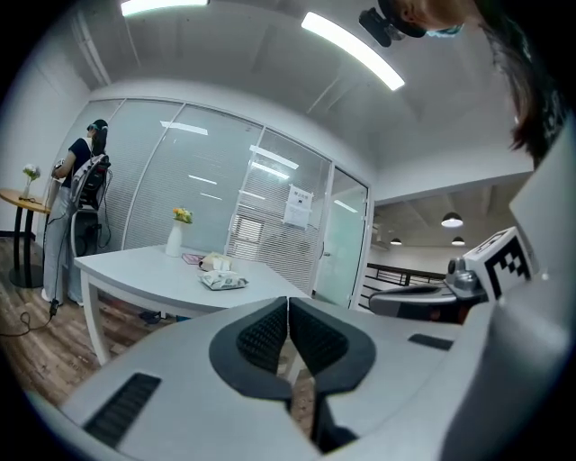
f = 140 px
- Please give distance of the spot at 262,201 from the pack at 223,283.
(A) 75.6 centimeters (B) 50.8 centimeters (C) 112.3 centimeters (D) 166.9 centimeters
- C
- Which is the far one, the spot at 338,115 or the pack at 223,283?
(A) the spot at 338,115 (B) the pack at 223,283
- A
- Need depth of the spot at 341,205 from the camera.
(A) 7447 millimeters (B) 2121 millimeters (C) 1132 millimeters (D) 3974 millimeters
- B
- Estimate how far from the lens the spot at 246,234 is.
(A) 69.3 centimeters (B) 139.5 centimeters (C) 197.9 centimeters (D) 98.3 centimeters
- B
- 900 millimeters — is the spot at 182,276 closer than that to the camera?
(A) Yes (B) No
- A
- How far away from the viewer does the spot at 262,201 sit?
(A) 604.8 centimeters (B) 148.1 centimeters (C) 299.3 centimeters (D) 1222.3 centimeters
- B
